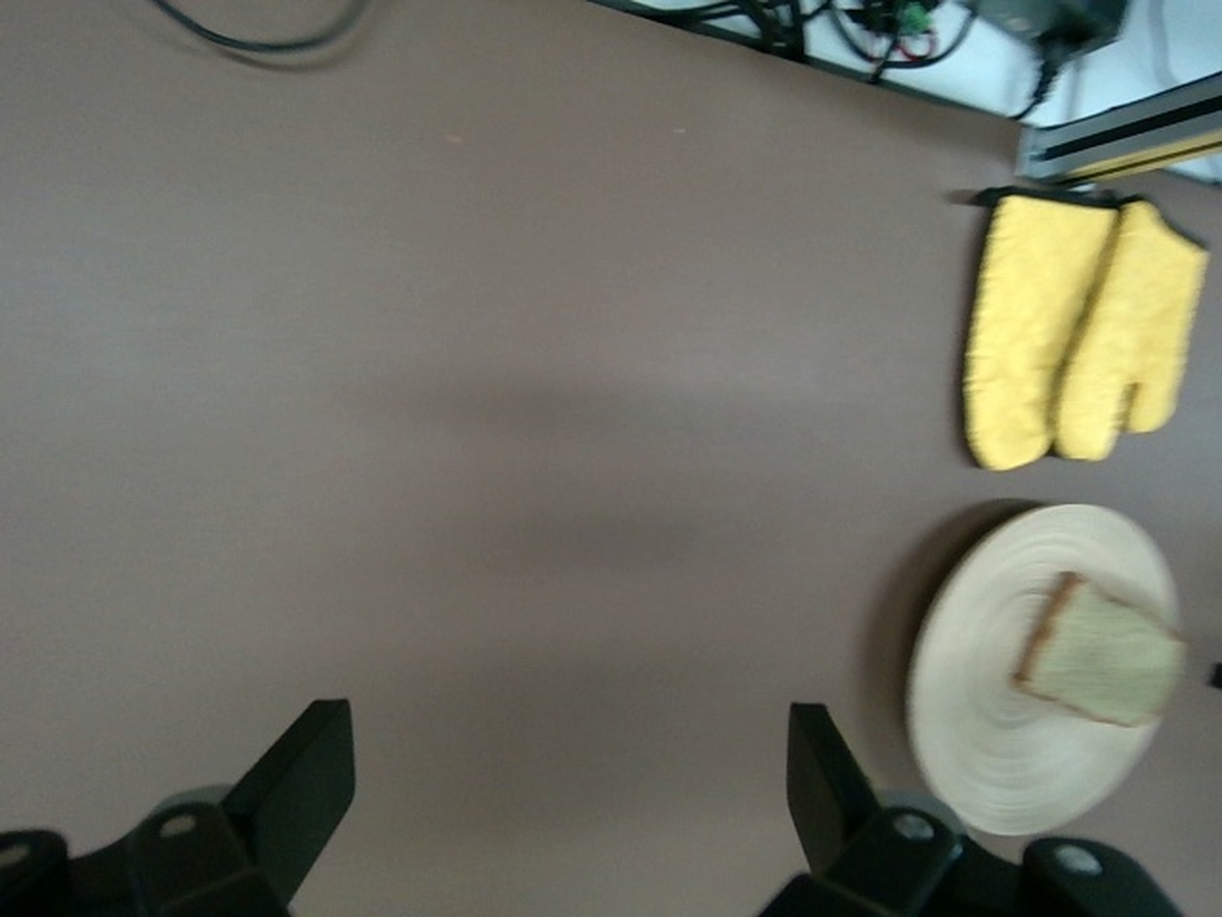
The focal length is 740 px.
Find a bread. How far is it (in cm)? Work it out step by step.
Location: (1100, 658)
Edges: (1077, 713), (1130, 607)
Size in pixels = √((1130 - 1077)² + (713 - 607)²) = 119 px
Actual size ≈ 10.8 cm
Depth = focal length · actual size / size in pixels = 740 · 10.8 / 119 = 67.2 cm
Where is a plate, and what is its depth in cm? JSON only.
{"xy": [1016, 763], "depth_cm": 67.3}
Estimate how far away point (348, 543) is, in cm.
47.1
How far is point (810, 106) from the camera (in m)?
0.542
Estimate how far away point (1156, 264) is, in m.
0.640
